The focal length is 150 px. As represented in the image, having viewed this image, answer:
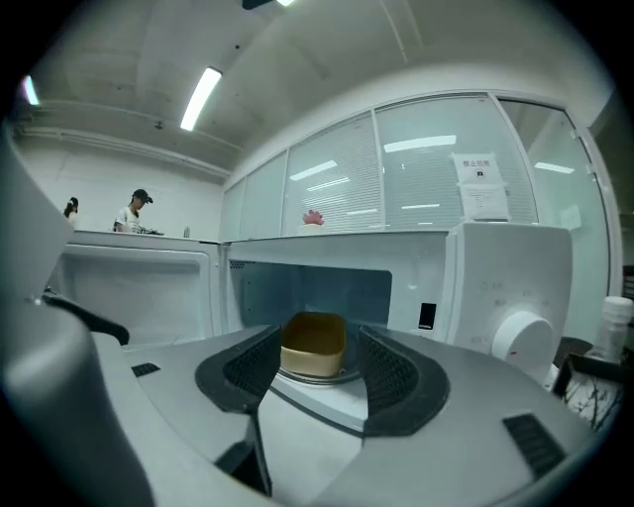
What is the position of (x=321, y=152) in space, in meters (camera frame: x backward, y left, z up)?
(-1.373, -0.031, 1.026)

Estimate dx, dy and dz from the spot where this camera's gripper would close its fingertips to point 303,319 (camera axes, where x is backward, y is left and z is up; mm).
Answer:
(-228, 28, -103)

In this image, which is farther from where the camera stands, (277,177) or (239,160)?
(239,160)

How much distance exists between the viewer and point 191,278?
0.223 m

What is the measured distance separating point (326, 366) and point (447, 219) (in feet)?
3.408

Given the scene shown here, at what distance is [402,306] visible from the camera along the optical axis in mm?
111

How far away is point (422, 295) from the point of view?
10.3 cm

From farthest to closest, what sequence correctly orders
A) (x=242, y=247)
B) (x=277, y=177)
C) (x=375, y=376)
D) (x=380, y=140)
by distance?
(x=277, y=177)
(x=380, y=140)
(x=242, y=247)
(x=375, y=376)

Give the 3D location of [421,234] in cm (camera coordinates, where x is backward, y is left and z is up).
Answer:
(-10.5, -8.1, 1.5)

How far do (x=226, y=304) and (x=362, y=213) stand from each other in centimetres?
105.2

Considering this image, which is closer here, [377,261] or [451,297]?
[451,297]

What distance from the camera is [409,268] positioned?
10.9 centimetres

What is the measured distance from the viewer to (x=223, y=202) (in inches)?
114.29

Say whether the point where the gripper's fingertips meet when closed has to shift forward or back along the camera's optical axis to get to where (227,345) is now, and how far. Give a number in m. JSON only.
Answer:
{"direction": "back", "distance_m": 0.050}

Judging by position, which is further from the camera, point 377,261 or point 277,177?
point 277,177

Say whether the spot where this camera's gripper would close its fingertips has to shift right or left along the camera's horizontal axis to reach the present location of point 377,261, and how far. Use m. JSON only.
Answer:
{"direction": "right", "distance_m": 0.058}

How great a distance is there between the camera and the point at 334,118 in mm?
1297

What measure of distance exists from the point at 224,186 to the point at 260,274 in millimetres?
3613

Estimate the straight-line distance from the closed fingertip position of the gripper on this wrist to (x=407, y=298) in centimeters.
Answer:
8.1

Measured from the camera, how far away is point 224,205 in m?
2.836

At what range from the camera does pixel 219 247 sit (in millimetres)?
256

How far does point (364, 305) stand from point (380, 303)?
4.7cm

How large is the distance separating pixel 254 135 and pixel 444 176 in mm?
3162

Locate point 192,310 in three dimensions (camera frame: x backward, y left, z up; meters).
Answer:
(-0.221, 0.234, -0.107)

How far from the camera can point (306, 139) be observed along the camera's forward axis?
1506 millimetres

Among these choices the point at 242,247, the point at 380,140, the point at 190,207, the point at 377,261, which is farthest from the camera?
the point at 190,207

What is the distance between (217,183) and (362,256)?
155.02 inches
